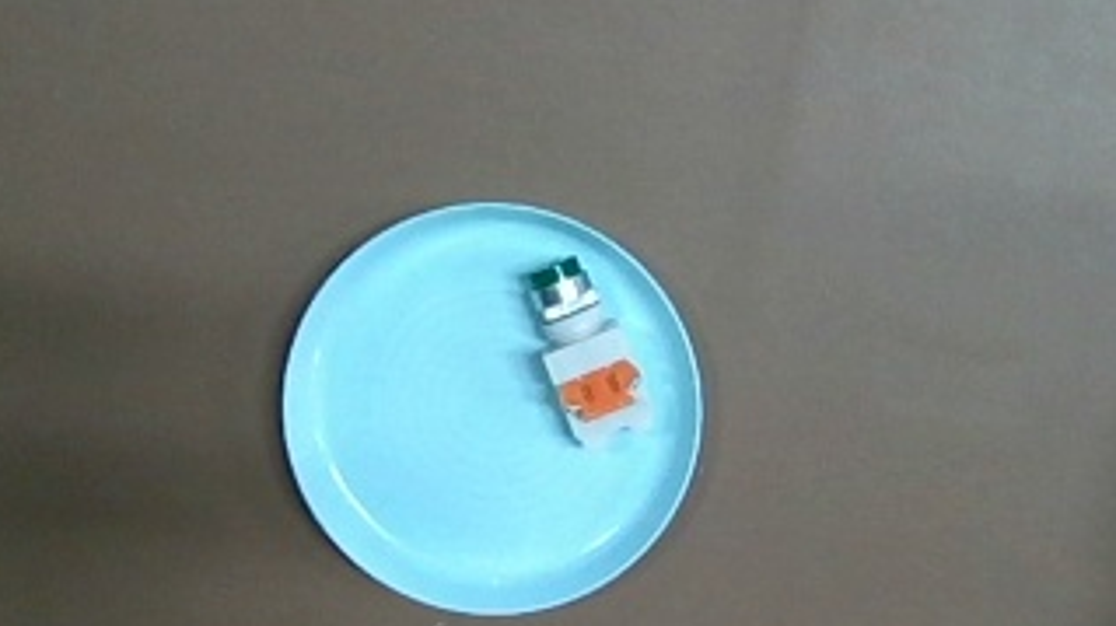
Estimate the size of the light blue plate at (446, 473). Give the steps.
Real span ~ 18.4 cm
Edge pixels: (285, 409), (701, 409)
Apparent span = 701 - 285 = 416 px
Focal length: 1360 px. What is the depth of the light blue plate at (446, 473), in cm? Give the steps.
Depth = focal length * real span / apparent span = 1360 * 18.4 / 416 = 60.2 cm
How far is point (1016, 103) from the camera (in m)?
0.587
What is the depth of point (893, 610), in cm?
61.7
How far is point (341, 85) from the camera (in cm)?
59.5
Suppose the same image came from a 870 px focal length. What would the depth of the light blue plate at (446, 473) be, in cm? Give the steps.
Depth = focal length * real span / apparent span = 870 * 18.4 / 416 = 38.5 cm
